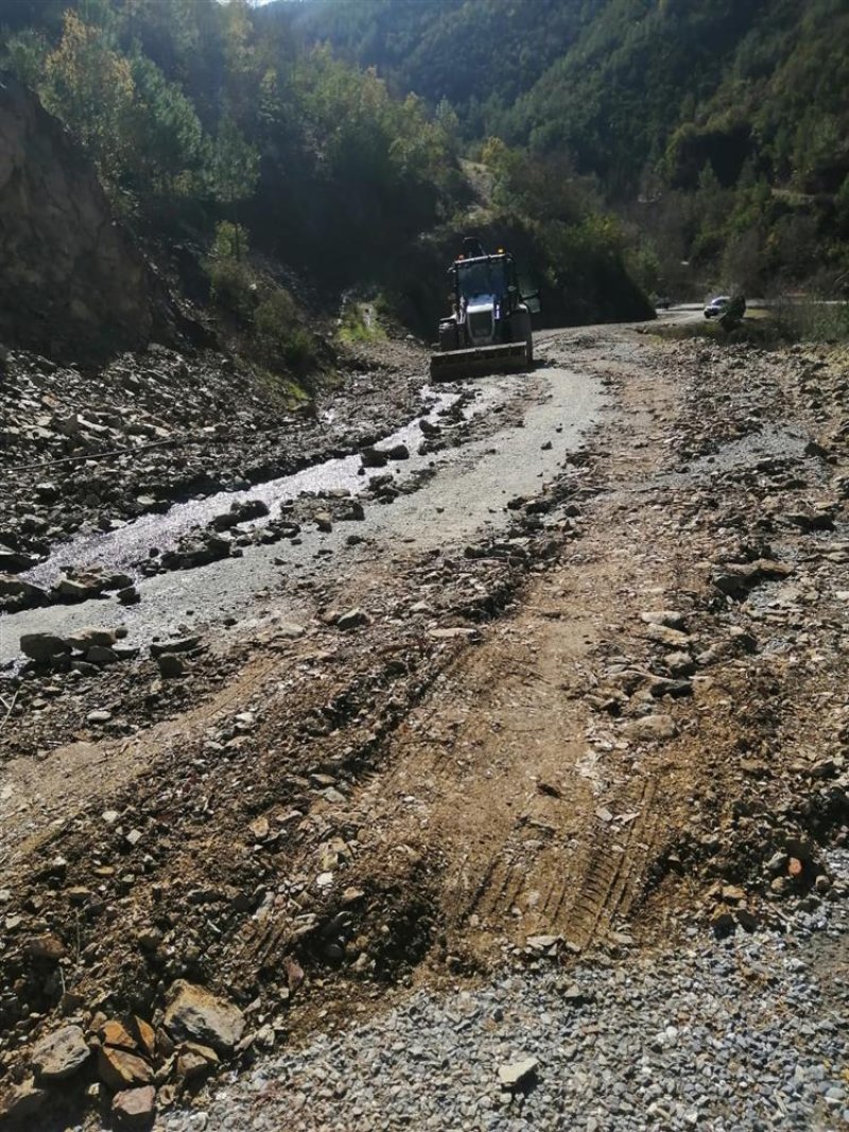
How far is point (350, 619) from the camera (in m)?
7.375
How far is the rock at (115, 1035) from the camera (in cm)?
361.3
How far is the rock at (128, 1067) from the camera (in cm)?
347.5
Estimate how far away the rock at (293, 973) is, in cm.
388.9
